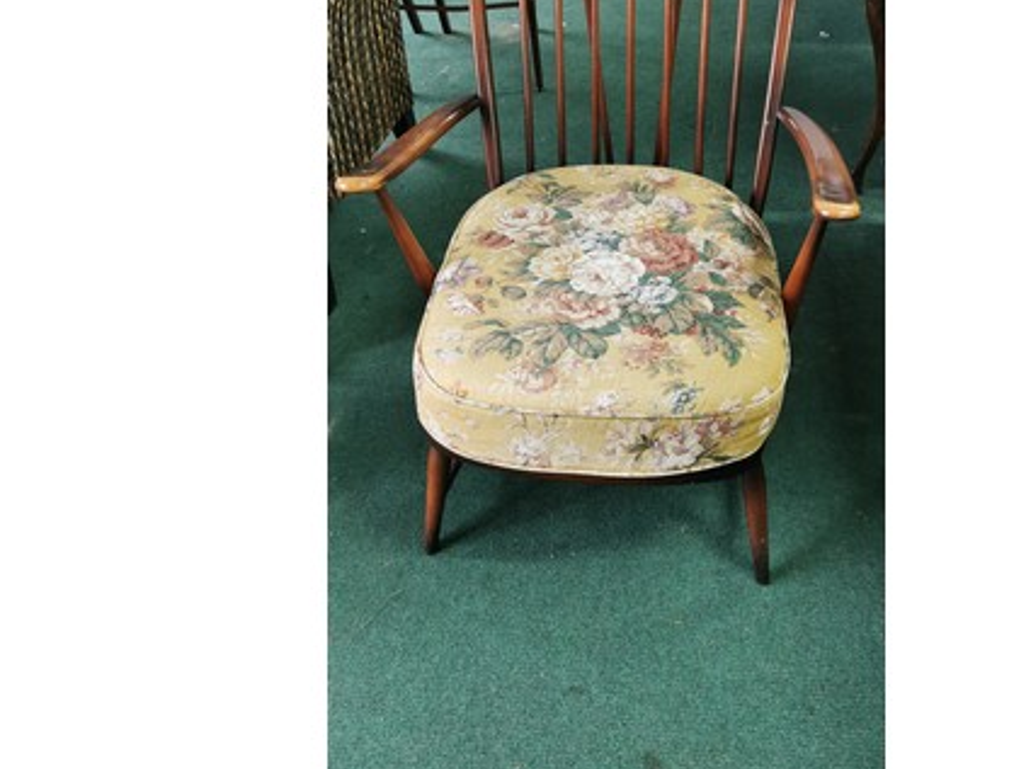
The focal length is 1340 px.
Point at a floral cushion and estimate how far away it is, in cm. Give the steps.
Location: (602, 326)
Edges: (418, 345), (782, 306)
Size in the image = sqrt((782 - 418)^2 + (345 - 306)^2) = 366 px
Real size ≈ 49.3 cm
Depth = focal length * real size / size in the image = 1340 * 49.3 / 366 = 180.5 cm
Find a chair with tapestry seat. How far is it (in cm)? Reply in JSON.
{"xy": [624, 200], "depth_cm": 203.3}
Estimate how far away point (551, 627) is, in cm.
191.6
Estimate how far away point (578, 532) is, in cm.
204.8
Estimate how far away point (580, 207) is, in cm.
202.0
